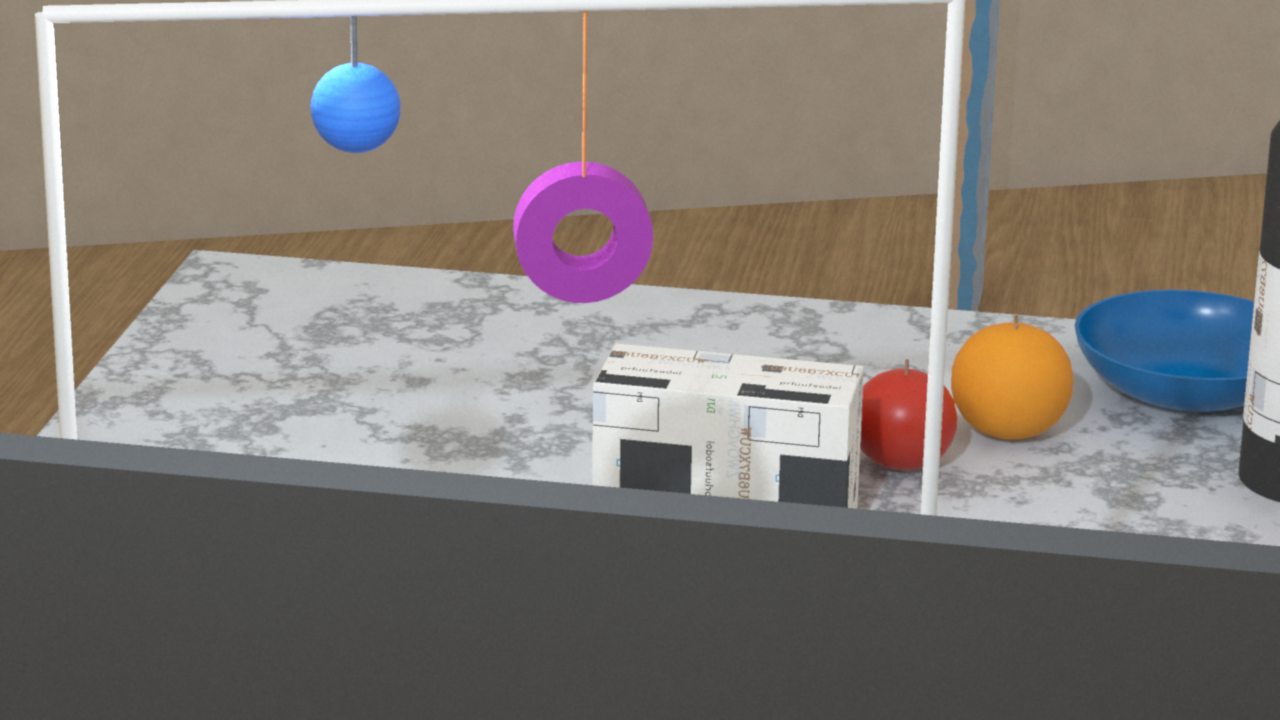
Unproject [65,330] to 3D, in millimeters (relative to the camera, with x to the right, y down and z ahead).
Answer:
(-278, -14, 1571)

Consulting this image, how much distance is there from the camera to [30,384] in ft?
14.65

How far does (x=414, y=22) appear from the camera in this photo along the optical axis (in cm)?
492.7

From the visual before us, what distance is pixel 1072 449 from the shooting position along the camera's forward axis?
7.049 ft

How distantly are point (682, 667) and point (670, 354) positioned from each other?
0.96 metres

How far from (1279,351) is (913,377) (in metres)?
0.23

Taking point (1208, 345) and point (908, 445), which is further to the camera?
point (1208, 345)

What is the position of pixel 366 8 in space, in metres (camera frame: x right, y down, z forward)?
(-0.128, -0.165, 1.527)

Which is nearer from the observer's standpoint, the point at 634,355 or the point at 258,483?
the point at 258,483

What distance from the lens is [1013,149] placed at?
5221mm

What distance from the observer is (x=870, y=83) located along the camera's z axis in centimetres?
512.4

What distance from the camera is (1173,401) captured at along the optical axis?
2.17 m

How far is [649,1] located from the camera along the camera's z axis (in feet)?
5.06

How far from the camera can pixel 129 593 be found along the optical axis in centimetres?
110.0

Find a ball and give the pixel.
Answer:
(355,108)

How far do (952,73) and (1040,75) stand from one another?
3.65 metres

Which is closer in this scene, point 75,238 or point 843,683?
point 843,683

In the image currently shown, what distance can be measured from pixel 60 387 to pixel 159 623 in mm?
501
